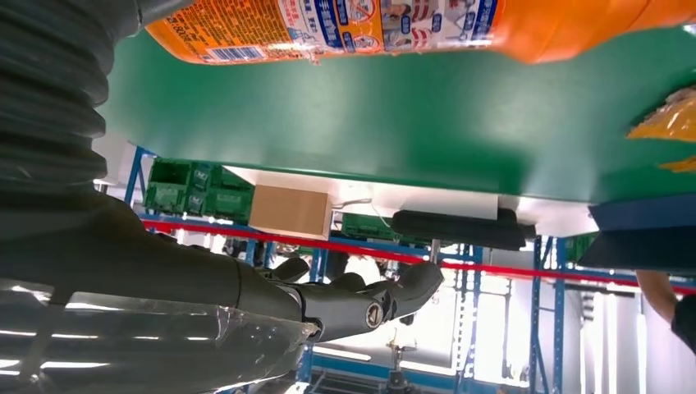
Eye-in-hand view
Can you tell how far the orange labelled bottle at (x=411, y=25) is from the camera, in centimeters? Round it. 18cm.
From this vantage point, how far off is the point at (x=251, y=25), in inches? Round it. 7in.
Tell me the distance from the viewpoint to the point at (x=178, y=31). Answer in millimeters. 190mm.
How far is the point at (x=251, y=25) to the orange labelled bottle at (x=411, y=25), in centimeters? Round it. 8cm.
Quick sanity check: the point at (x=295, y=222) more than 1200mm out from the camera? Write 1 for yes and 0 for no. 0
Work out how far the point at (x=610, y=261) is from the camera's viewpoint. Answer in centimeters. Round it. 58cm.
